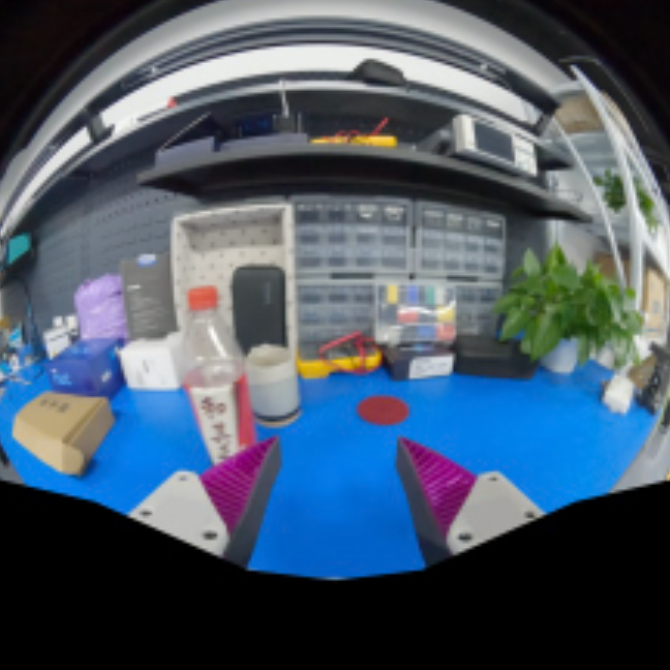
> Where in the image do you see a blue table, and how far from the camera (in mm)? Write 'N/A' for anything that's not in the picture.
[345, 469], 313mm
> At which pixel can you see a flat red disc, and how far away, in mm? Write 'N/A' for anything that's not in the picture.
[383, 410], 437mm
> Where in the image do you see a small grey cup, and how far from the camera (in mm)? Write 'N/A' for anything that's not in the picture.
[274, 383], 376mm
